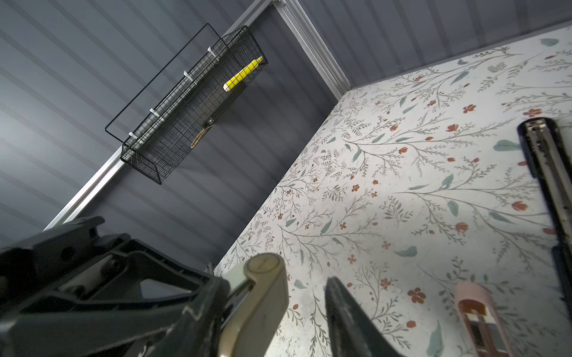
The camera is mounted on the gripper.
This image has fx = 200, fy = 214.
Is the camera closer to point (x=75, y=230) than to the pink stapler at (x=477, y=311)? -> Yes.
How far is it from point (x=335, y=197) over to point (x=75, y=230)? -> 390 millimetres.
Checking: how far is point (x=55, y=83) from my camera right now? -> 452 millimetres.
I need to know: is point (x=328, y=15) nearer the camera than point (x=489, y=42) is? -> No.
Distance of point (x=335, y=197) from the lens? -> 421 millimetres.
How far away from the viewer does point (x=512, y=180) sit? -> 232 millimetres.
